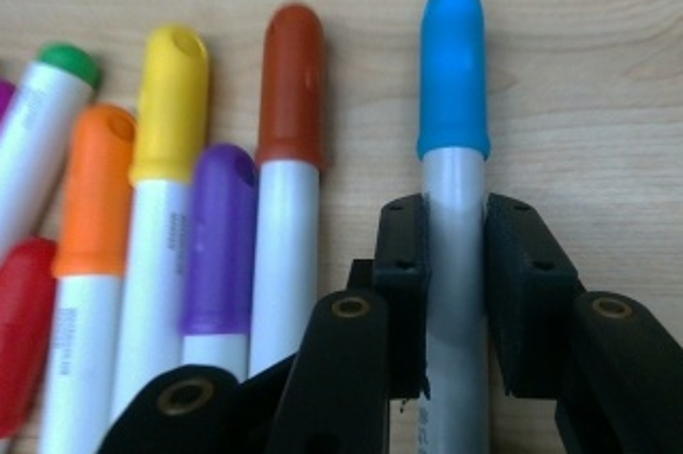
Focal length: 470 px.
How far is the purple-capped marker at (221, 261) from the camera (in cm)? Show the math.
Actual size ≈ 1.4 cm
Edge pixels: (190, 259), (252, 263)
Apparent size = √((252 - 190)² + (263 - 259)²) = 62 px
Distance = focal length × actual size / apparent size = 470 × 1.4 / 62 = 10.6 cm
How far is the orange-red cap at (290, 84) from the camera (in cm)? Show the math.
Actual size ≈ 1.5 cm
Edge pixels: (263, 83), (322, 87)
Apparent size = √((322 - 263)² + (87 - 83)²) = 59 px
Distance = focal length × actual size / apparent size = 470 × 1.5 / 59 = 11.9 cm
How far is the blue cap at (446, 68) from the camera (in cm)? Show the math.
Actual size ≈ 1.4 cm
Edge pixels: (420, 68), (484, 68)
Apparent size = 484 - 420 = 64 px
Distance = focal length × actual size / apparent size = 470 × 1.4 / 64 = 10.3 cm
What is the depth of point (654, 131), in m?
0.118
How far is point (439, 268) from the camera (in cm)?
9.0
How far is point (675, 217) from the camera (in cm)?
11.2
